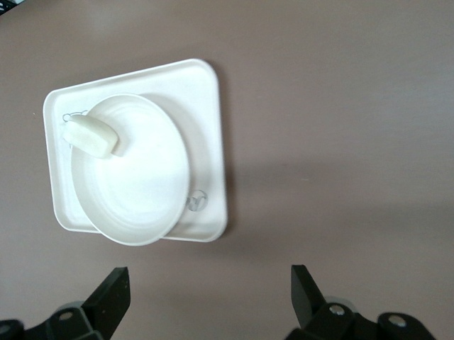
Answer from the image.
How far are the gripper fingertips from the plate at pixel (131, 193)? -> 25.2 cm.
